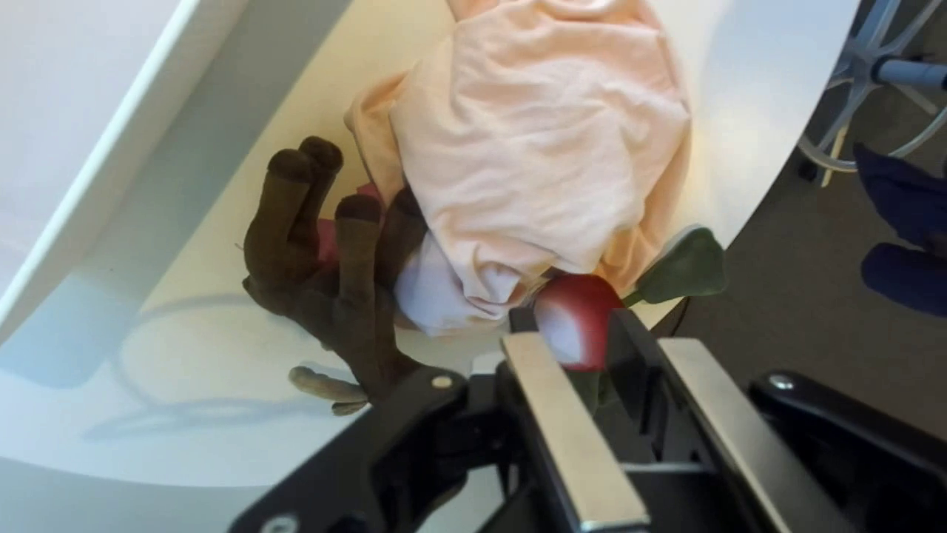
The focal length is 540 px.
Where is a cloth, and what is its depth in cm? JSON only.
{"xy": [540, 141], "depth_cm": 32.9}
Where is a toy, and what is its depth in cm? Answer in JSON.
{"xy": [352, 275], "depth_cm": 32.7}
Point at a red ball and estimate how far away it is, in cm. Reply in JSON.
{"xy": [581, 318], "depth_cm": 44.0}
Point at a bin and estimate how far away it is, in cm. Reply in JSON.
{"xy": [103, 160], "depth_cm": 23.4}
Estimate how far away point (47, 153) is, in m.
0.357
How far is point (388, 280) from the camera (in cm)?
38.4
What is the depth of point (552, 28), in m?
0.323
